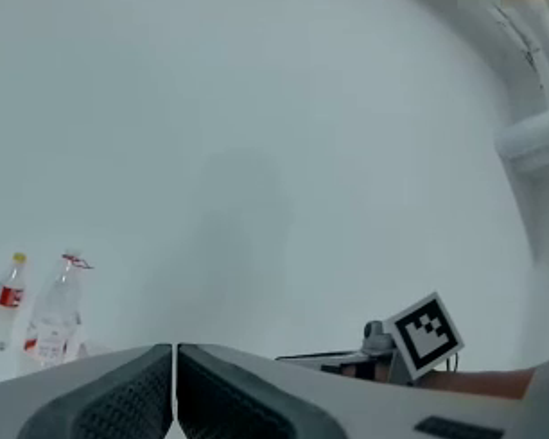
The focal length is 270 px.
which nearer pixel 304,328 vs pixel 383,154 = pixel 304,328
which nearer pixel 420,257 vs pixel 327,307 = pixel 327,307
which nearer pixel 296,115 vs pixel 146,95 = pixel 146,95
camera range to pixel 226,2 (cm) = 81.0
